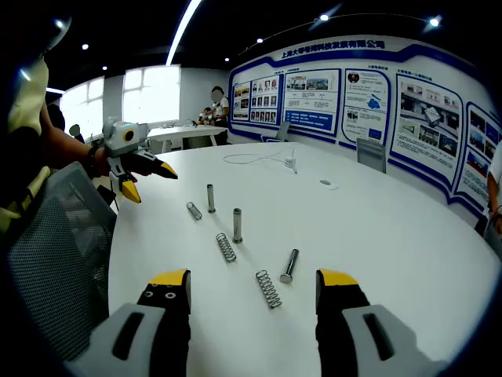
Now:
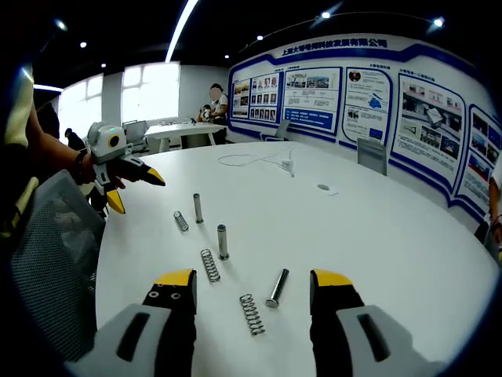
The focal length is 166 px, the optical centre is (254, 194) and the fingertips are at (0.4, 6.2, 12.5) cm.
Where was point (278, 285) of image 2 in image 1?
[290, 262]
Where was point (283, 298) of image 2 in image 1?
[295, 275]
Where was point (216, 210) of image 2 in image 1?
[226, 203]
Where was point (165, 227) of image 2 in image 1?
[178, 217]
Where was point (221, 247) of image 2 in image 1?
[236, 230]
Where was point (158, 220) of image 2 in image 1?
[171, 210]
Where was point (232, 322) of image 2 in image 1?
[249, 298]
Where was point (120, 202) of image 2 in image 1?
[136, 191]
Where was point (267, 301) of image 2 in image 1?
[281, 276]
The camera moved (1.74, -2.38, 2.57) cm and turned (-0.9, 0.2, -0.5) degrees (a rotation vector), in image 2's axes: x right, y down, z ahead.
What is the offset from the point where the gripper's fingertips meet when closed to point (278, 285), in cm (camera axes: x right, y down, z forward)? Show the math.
Match in image 1: (290, 262)
Lens distortion: too large to triangulate
Depth by eye ≈ 18.5 cm
Right of the camera ≈ 3.0 cm
Down from the camera ≈ 11.4 cm
From the fingertips = (right, down, depth) − fingertips = (3.0, 11.4, 18.5) − (0.4, 6.2, 12.5) = (2.6, 5.2, 6.0) cm
Between the fingers? no
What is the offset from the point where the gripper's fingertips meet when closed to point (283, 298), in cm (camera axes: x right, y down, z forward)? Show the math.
Match in image 1: (295, 275)
Lens distortion: too large to triangulate
Depth by eye ≈ 17.8 cm
Right of the camera ≈ 3.7 cm
Down from the camera ≈ 13.1 cm
From the fingertips = (right, down, depth) − fingertips = (3.7, 13.1, 17.8) − (0.4, 6.2, 12.5) = (3.3, 6.9, 5.3) cm
Between the fingers? no
